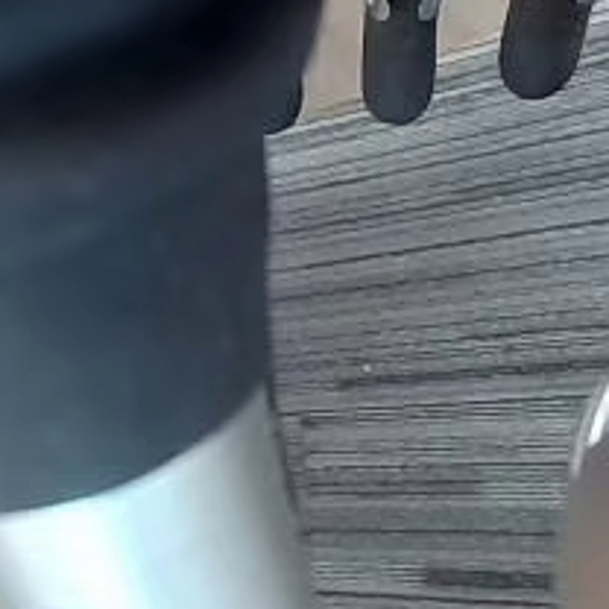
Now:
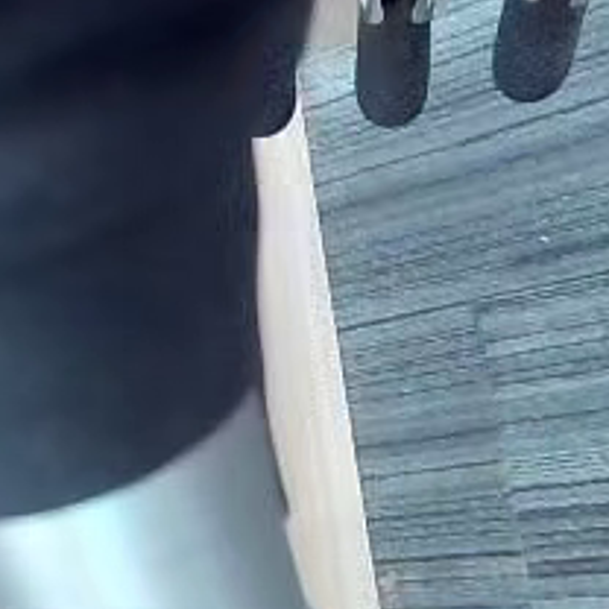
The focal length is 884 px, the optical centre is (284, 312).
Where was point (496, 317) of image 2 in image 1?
[319, 432]
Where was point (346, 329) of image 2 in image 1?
hidden
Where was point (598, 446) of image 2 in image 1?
[389, 564]
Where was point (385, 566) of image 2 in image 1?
out of view
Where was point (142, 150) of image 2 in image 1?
on the gripper
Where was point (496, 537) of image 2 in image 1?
out of view
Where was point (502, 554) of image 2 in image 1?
out of view
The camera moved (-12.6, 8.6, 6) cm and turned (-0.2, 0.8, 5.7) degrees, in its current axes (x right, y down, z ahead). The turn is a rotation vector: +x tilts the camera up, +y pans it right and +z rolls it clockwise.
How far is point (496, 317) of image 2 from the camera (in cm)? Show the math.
In image 1: (319, 432)
Lens distortion: small
Corrected for the turn = (319, 432) rotated by (0.2, -0.8, -5.7) degrees = (318, 425)
Parallax in x = 318 - 496 = -178 px
Pixels from centre = 318 - 284 = 34 px
Depth = (focal length * move right - pixels from centre * move ahead) / parallax = (884 * (-12.6) - 34 * 6) / (-178) = (-11138.4 - 204) / (-178) = -11342.4 / (-178) = 63.7 cm
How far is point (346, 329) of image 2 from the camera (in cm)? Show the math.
In image 1: hidden, so can't triangulate
Depth by eye: about 68.7 cm
